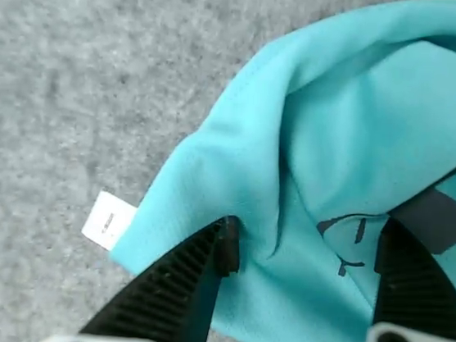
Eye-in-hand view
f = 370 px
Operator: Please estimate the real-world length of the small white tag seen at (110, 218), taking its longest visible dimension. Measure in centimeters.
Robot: 1.8 centimeters
